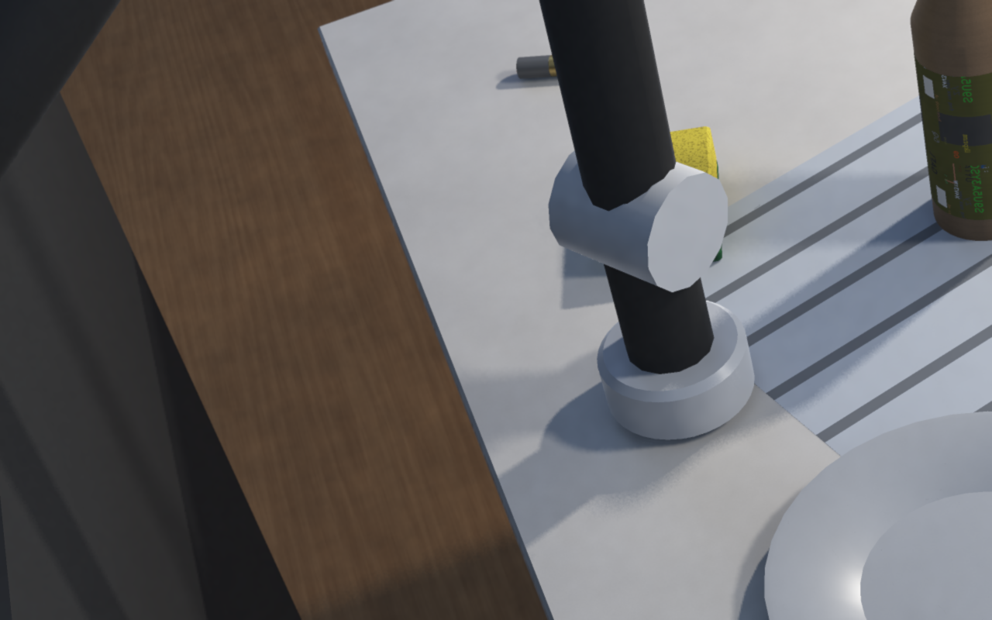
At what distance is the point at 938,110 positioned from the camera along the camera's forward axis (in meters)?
1.045

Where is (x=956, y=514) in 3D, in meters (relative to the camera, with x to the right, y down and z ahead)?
(0.218, 0.097, 0.944)

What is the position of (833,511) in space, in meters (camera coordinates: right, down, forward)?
(0.161, 0.096, 0.953)

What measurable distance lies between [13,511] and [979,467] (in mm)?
455

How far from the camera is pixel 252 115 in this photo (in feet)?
8.793

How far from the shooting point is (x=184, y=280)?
2436mm

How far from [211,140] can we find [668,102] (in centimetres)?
148.4

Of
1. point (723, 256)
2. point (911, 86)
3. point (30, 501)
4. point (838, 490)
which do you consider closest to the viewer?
point (30, 501)

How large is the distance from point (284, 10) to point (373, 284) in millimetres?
683

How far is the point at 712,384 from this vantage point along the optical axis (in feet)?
3.309

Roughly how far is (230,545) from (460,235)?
0.374 metres

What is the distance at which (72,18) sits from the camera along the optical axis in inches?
28.00

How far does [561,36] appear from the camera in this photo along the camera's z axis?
0.896m

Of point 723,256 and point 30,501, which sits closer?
point 30,501

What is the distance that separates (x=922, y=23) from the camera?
3.349ft

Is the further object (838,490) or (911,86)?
(911,86)

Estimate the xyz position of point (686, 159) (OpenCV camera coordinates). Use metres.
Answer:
(0.110, -0.087, 1.156)

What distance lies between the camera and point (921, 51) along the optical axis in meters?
1.030

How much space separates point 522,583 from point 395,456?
9.72 inches

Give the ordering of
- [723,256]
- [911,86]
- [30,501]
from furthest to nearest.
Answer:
1. [911,86]
2. [723,256]
3. [30,501]

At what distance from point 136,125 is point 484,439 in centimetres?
176.2

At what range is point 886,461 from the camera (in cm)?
96.8
